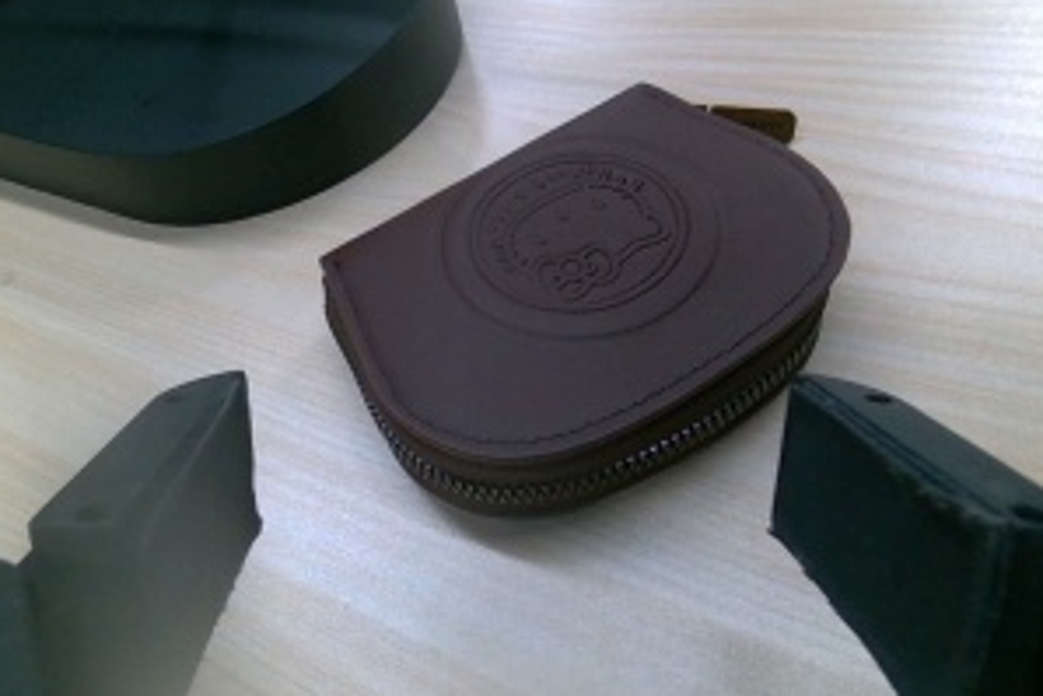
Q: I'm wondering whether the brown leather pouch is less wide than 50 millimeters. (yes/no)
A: No
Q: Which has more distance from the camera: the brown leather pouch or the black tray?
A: The black tray
